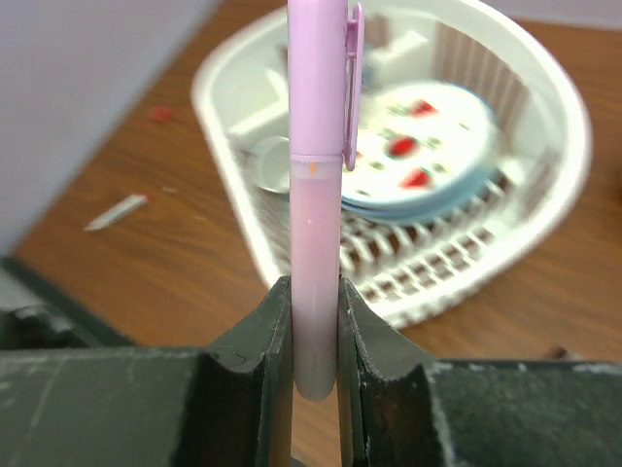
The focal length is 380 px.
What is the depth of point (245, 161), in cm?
46.7
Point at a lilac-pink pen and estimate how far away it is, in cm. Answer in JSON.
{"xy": [325, 51], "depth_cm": 8.9}
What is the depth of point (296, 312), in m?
0.11
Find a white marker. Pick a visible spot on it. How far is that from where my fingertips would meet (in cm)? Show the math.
Where the fingertips would meet: pixel (315, 285), depth ~ 14.9 cm
White marker: pixel (132, 201), depth ~ 62.4 cm
Forward = object depth - fingertip depth = 62.4 - 14.9 = 47.5 cm
Right of the fingertips ~ -30.4 cm
Down from the fingertips ~ -7.9 cm
Total distance = sqrt(forward**2 + right**2 + down**2) = sqrt(47.5**2 + (-30.4)**2 + (-7.9)**2) = 56.9 cm
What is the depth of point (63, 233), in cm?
64.2
